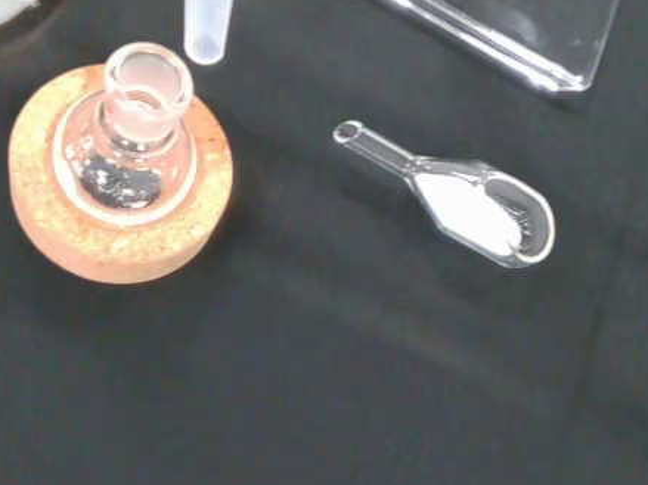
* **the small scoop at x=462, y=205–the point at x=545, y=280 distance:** 5.4 centimetres
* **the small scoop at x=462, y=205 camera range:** 39.5 centimetres
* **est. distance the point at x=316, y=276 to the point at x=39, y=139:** 12.0 centimetres
